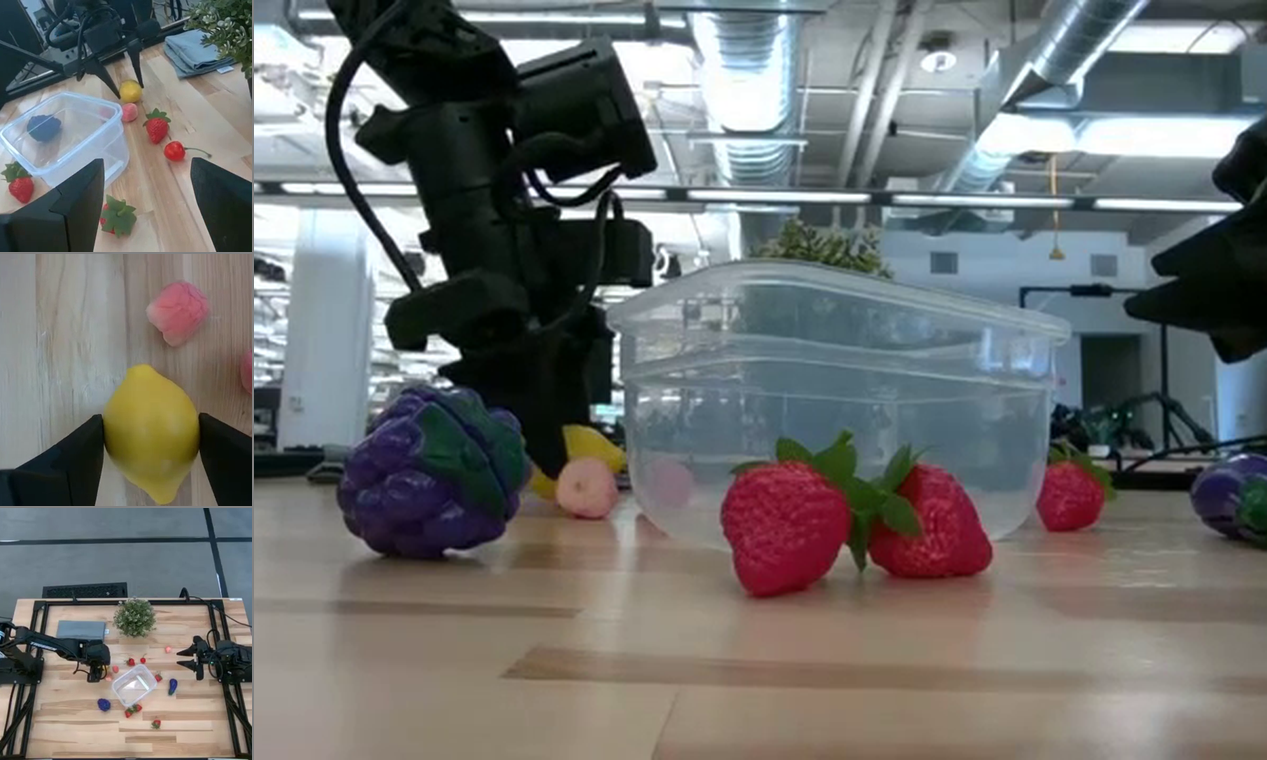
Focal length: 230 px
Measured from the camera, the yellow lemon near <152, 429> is 8.9cm away.
